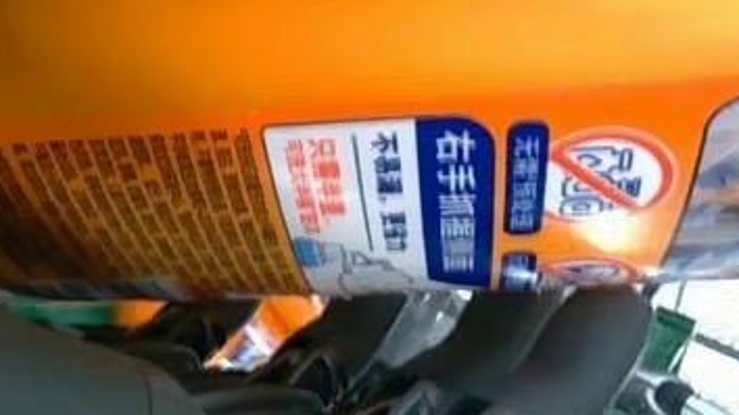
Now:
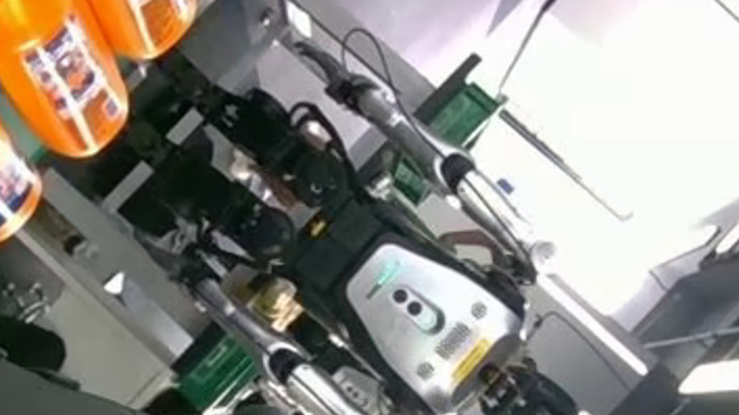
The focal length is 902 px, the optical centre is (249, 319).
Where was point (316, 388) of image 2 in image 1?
out of view
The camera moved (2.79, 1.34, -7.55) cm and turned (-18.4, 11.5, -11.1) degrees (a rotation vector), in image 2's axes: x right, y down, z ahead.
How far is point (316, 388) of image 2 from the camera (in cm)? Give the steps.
In image 1: out of view, so can't triangulate
Depth by eye ≈ 187.9 cm
